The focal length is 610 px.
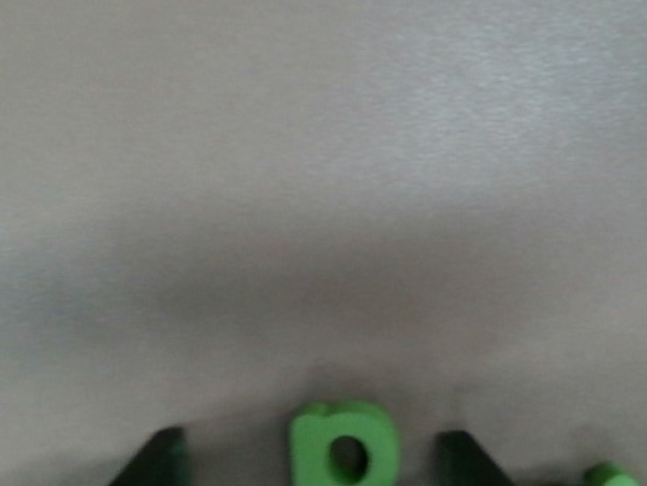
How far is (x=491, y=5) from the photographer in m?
0.135

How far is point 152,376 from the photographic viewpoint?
0.498 feet

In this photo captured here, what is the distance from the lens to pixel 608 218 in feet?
0.449

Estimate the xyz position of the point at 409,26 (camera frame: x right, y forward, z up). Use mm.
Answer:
(20, 137, 50)

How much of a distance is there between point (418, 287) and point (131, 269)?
6.9 centimetres

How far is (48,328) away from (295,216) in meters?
0.067

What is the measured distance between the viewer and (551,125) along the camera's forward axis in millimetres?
136

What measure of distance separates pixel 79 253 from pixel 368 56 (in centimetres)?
8.3

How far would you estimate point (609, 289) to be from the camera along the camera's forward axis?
13.8cm

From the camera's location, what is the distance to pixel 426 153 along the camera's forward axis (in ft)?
0.459

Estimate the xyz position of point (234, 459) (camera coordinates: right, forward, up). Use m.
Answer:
(-0.022, 0.152, -0.053)

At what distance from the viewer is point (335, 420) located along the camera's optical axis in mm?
139

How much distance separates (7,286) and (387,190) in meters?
0.095

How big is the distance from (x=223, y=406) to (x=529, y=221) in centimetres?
8.5

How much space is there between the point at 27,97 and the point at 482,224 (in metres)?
0.112

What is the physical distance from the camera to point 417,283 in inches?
5.64

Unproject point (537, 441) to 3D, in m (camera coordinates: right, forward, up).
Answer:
(0.051, 0.144, -0.047)

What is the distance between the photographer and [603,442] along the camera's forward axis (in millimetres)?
142
